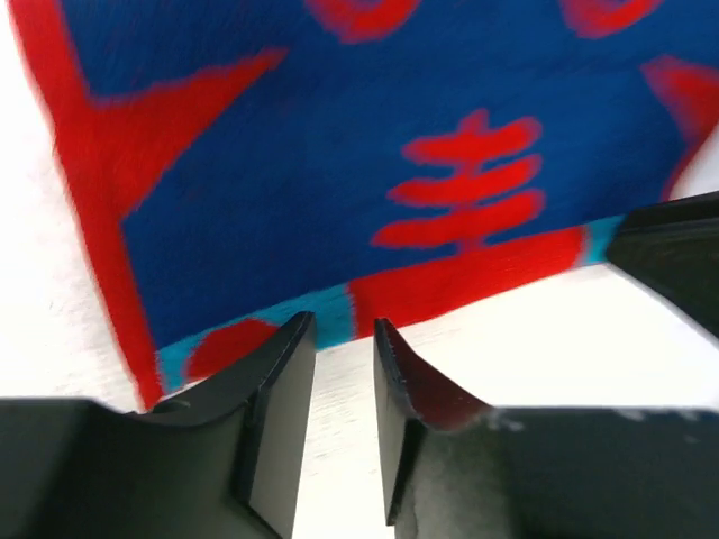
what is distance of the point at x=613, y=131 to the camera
It's about 0.186 m away.

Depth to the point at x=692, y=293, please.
The point at x=692, y=293 sits about 0.162 m away.

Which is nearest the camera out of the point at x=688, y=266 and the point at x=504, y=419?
The closer one is the point at x=504, y=419.

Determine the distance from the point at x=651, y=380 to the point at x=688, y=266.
Around 0.194 m, point to point.

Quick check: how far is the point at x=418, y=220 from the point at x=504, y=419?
Looks like 0.143 m.

